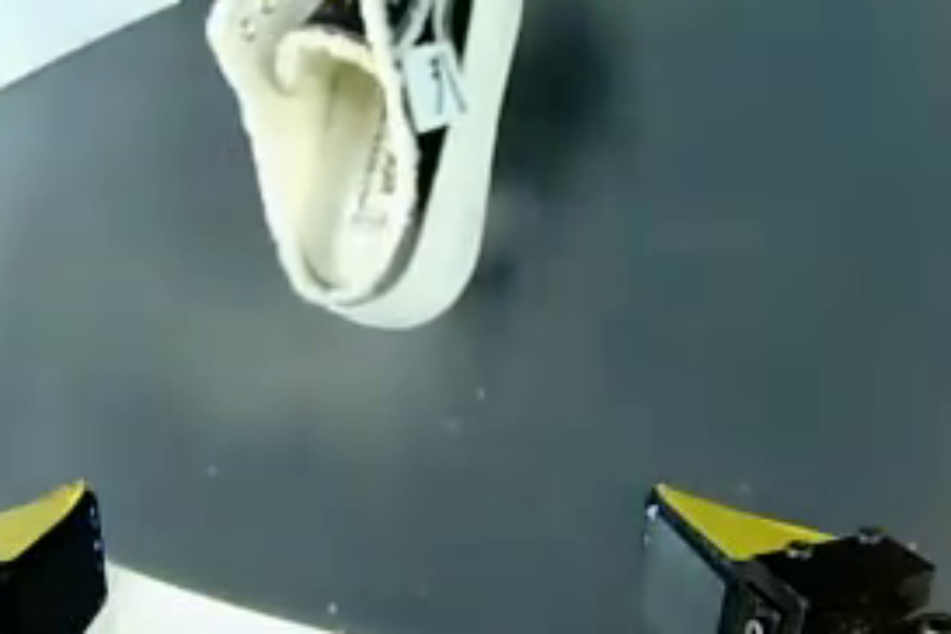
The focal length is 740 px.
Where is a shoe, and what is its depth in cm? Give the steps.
Location: (360, 43)
Edge pixels: (214, 52), (499, 102)
Size in pixels = sqrt((499 - 214)**2 + (102 - 52)**2) = 289 px
True size ~ 12.3 cm
Distance = focal length * true size / size in pixels = 740 * 12.3 / 289 = 31.5 cm
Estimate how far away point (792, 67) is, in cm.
26.6
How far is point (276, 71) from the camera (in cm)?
31.1
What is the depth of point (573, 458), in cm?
26.8
